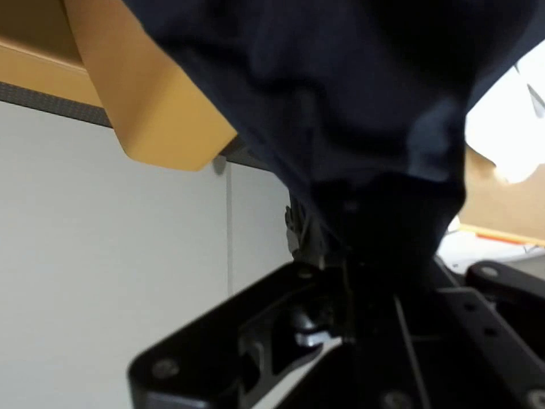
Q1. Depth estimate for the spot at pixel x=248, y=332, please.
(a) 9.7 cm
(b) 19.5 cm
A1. a

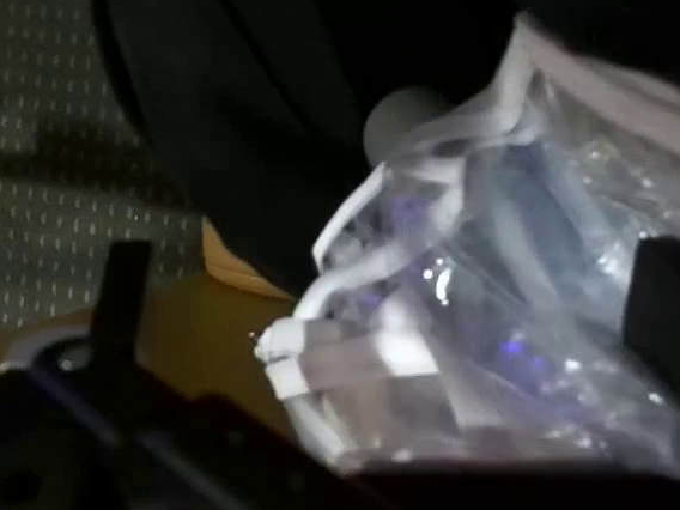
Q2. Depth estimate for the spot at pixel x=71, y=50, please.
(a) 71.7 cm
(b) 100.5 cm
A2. b

